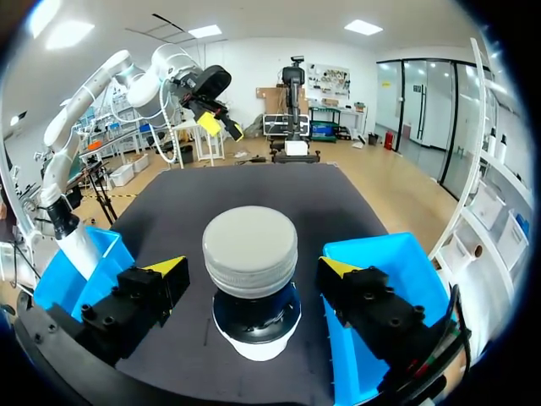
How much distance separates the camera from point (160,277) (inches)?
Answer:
Approx. 2.7 in.
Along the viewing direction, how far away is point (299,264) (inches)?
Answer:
Approx. 11.0 in.
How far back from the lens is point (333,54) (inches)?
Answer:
Approx. 120.7 in.
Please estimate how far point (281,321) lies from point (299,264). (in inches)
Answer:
Approx. 8.2 in.
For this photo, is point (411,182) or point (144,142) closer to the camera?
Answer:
Point (411,182).
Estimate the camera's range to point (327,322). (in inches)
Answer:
Approx. 7.4 in.
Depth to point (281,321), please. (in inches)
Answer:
Approx. 3.2 in.
